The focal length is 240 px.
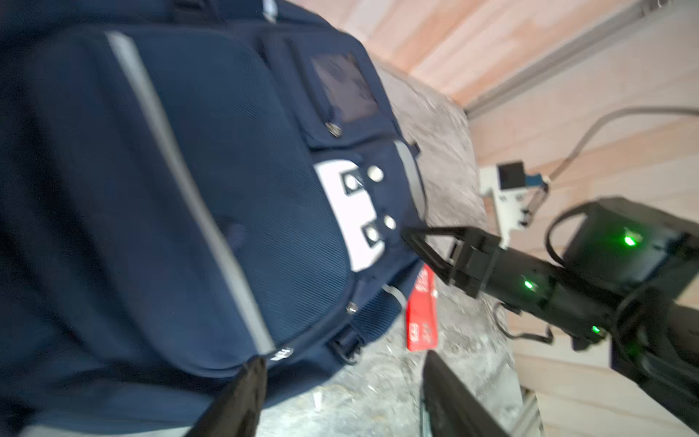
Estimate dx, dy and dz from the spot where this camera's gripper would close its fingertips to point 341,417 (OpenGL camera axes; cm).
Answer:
(-0.1, -16.5, -19.9)

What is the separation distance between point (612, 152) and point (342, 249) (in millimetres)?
673

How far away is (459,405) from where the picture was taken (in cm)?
6.6

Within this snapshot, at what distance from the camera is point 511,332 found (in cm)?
66.8

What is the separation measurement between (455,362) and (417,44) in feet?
1.906

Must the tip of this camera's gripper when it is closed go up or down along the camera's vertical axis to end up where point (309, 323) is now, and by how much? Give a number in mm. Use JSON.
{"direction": "down", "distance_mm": 27}

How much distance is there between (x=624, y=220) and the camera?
0.193 meters

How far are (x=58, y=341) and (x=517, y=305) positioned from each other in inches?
14.55

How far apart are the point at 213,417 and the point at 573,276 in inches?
12.13

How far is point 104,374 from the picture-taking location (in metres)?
0.141

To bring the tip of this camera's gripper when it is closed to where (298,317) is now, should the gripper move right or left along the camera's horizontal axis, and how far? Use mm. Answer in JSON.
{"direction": "left", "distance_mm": 35}

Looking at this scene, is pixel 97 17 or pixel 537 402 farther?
pixel 537 402

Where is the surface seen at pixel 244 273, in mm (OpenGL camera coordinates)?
(-72, -33, -179)

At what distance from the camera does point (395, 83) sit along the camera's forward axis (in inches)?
19.61

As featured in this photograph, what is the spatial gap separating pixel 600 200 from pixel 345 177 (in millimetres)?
234

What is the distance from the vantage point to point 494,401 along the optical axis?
19.75 inches

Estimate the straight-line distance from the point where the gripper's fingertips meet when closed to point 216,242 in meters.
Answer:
0.124

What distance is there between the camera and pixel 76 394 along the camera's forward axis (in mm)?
131

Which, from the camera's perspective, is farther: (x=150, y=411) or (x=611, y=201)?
(x=611, y=201)

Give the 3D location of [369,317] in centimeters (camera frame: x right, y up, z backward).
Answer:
(3.1, -10.1, -28.5)

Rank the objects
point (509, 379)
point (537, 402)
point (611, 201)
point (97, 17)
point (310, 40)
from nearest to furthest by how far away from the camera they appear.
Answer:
point (97, 17), point (611, 201), point (310, 40), point (509, 379), point (537, 402)

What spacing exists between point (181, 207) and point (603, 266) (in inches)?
13.20

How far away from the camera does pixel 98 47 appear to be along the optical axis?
0.535 ft

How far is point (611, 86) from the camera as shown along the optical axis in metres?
0.523

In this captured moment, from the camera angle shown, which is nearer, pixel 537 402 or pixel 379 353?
pixel 379 353

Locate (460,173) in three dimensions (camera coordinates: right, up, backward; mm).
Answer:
(287, 115, -597)

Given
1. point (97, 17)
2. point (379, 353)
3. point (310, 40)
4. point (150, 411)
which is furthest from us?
point (379, 353)
